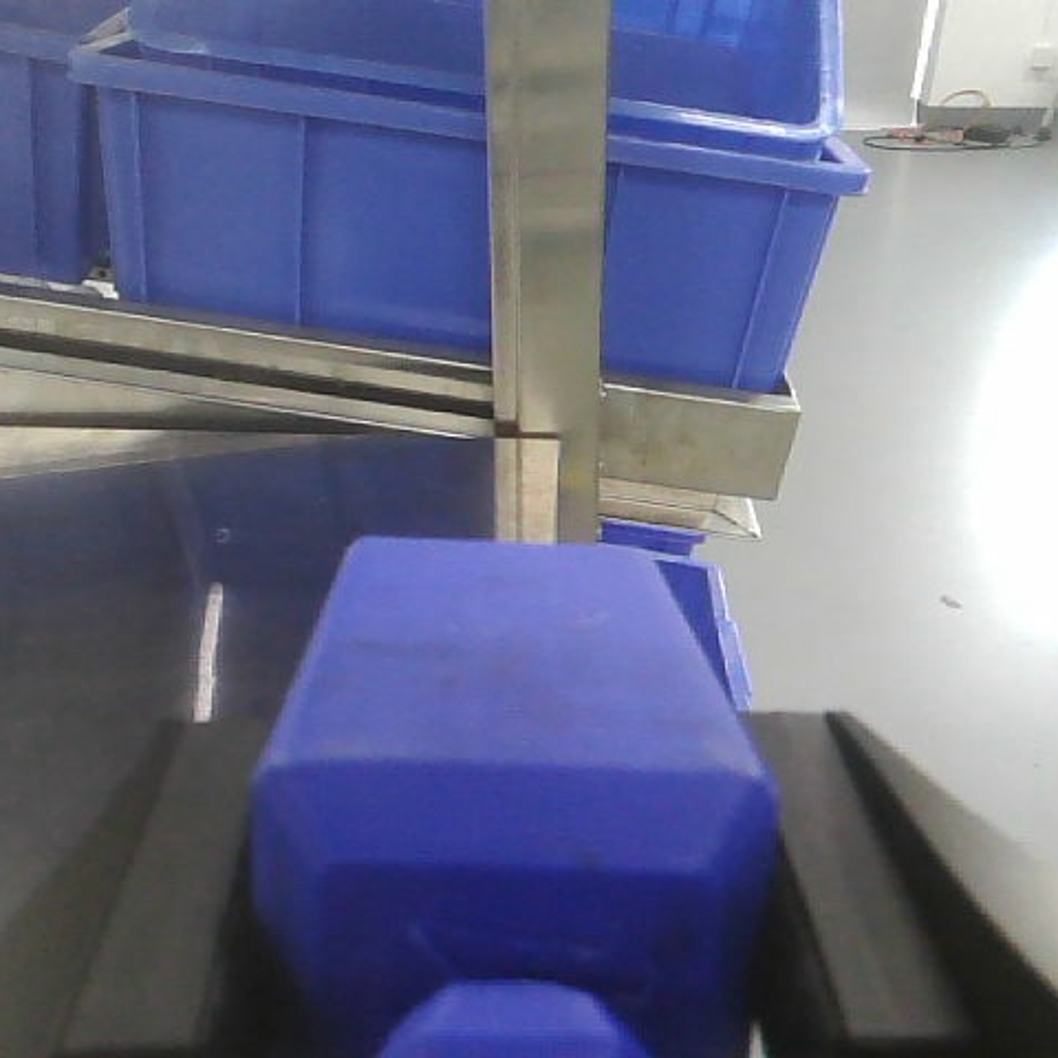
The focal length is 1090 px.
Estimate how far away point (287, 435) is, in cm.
67.5
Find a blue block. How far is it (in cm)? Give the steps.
Position in the image: (512, 783)
Opposite edges: (254, 799), (774, 799)
Apparent span = 774 − 254 = 520 px
Physical span ≈ 3.9 cm
Distance from the camera = focal length × physical span / apparent span = 1090 × 3.9 / 520 = 8.2 cm
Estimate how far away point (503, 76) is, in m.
0.563
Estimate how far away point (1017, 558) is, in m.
1.834
